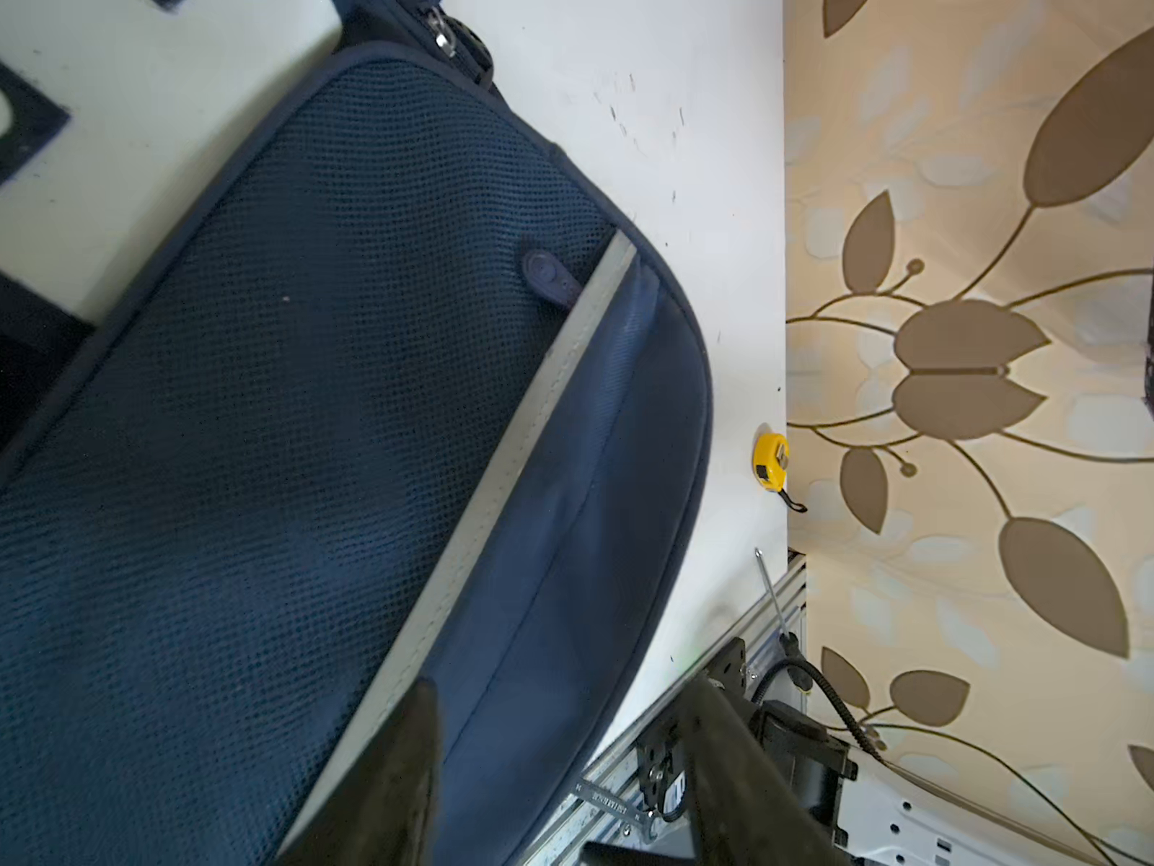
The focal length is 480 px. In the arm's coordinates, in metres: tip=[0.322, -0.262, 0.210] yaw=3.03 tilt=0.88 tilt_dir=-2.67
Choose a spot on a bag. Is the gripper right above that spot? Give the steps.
Bag: pixel (141, 629)
Spot straight below the gripper: (388, 611)
Gap right in the picture ≈ -0.055 m
Gap up in the picture ≈ 0.008 m (measured in the arm's xy plane; from this camera angle, the point appears below the landing spot)
Picture right, in the arm's axes = (cos(yaw), sin(yaw)) = (cos(3.03), sin(3.03)) = (-0.994, 0.111)
Picture up, in the arm's axes = (-sin(yaw), cos(yaw)) = (-0.111, -0.994)
Move = gap right × picture right + gap up × picture up = -0.055 × (-0.994, 0.111) + 0.008 × (-0.111, -0.994) = (0.054, -0.014) m
Goal = tip + move = (0.322, -0.262) + (0.054, -0.014) = (0.376, -0.276) m
Length of the move = √(0.054² + (-0.014)²) = 0.056 m
Lined up (within 0.02 m)? 0.056 ≥ 0.02, so no
